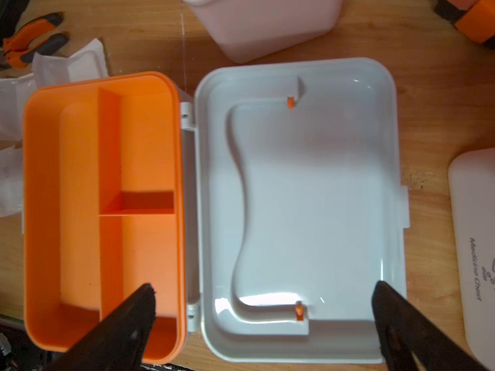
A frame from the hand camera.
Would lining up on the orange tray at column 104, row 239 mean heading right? No
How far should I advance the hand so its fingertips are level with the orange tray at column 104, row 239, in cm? Around 8.6 centimeters forward.
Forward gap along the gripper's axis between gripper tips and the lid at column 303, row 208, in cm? Around 9.8 centimeters forward.
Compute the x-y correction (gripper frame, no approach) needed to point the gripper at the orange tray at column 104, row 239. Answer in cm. The gripper should go 14.3 centimeters left and 5.3 centimeters down.
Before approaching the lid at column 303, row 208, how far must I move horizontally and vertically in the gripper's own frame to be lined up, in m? To center the lid at column 303, row 208 on the tool axis, the gripper moves 0.032 meters right and 0.030 meters down.
